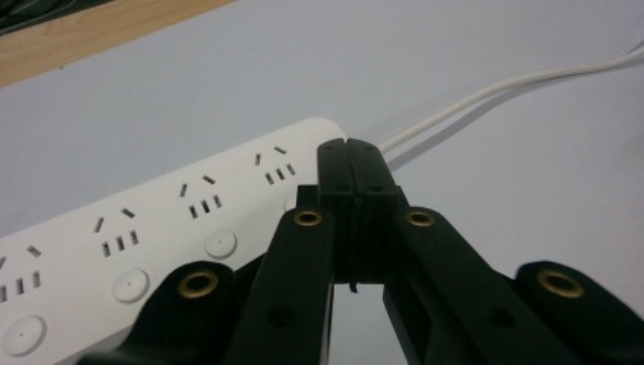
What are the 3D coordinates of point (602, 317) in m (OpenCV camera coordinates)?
(0.046, 0.022, 0.053)

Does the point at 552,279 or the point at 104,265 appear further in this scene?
the point at 104,265

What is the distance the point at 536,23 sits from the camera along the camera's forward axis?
12.48 inches

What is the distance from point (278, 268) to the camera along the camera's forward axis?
0.061 meters

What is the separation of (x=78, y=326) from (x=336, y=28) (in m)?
0.284

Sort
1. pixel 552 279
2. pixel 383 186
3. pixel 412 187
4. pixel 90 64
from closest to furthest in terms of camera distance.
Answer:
pixel 552 279 → pixel 383 186 → pixel 412 187 → pixel 90 64

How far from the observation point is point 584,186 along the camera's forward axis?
0.220 m

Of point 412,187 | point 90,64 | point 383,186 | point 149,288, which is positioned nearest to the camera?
point 383,186

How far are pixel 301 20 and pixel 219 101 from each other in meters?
0.121

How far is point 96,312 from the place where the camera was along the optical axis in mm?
139

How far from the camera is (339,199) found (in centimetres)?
8.0

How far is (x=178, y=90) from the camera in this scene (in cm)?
25.2

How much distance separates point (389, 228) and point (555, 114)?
0.251 meters

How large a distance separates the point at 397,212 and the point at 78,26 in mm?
381

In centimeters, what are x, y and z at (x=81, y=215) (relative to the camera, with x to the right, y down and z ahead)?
(-11.8, 1.6, 16.1)

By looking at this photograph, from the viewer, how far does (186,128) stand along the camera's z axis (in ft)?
0.764

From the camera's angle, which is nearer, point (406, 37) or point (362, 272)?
point (362, 272)

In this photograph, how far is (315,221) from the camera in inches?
2.94

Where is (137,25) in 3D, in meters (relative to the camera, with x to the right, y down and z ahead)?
(-0.179, -0.153, 0.318)

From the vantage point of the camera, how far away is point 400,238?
0.234 feet

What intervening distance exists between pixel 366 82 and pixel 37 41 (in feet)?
1.003

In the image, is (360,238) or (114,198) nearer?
(360,238)

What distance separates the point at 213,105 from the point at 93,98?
91 millimetres
